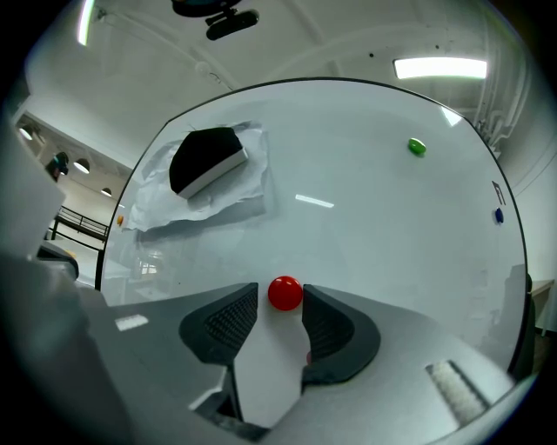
Question: In three-dimensional space, how far apart are the small red magnet located at x=285, y=293 and the spot at pixel x=194, y=180?
[a] 68.3 cm
[b] 16.9 cm
[c] 34.0 cm
Answer: b

Question: In this image, is the spot at pixel x=285, y=121 over 8 cm away from the camera?
[a] No
[b] Yes
Answer: b

Question: Looking at this photo, what's the depth of the small red magnet located at x=285, y=293?
[a] 5.2 cm
[b] 10.7 cm
Answer: b

Question: dist the spot at pixel x=262, y=104 to the spot at pixel x=396, y=274?
[a] 21.0 cm
[b] 36.2 cm
Answer: b

Question: Which is the more distant of the spot at pixel x=194, y=180 and the spot at pixel x=262, y=104?
[a] the spot at pixel x=262, y=104
[b] the spot at pixel x=194, y=180
Answer: a

